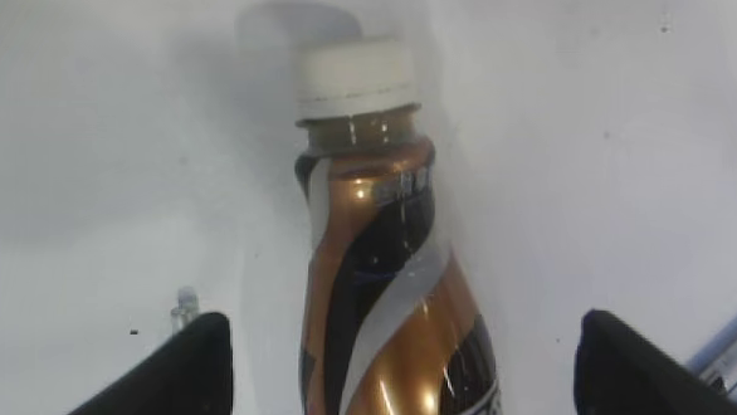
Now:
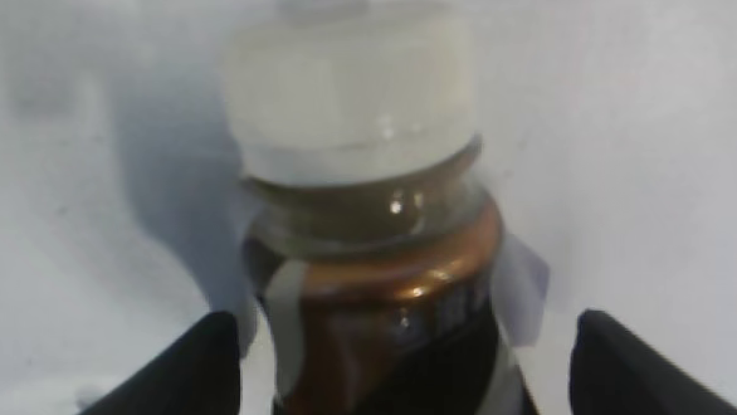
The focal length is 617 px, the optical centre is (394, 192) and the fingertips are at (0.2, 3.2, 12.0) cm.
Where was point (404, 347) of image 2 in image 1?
[380, 202]
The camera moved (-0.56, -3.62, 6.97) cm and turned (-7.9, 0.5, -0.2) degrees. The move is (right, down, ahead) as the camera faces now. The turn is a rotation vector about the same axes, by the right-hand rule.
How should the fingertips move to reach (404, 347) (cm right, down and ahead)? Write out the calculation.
In image 1: (380, 202)
Lens distortion: small
Without the rotation = (380, 202) rotated by (7.9, -0.5, 0.2) degrees = (375, 116)
Disparity in y = 116 - 347 = -231 px
Pixels from centre = 116 - 192 = -76 px
Depth = (focal length × move down - pixels from centre × move ahead) / disparity = (617 × (-3.62) - (-76) × 6.97) / (-231) = (-2233.54 - (-529.72)) / (-231) = -1703.82 / (-231) = 7.4 cm
Right of the camera = (x - centre x) × depth / focal length = (404 - 394) × 7.4 / 617 = 0.1 cm
Down from the camera = (y - centre y) × depth / focal length = (347 - 192) × 7.4 / 617 = 1.9 cm
From the fingertips = (right, down, depth) - fingertips = (0.1, 1.9, 7.4) - (0.2, 3.2, 12.0) = (-0.1, -1.3, -4.6) cm
Between the fingers? no
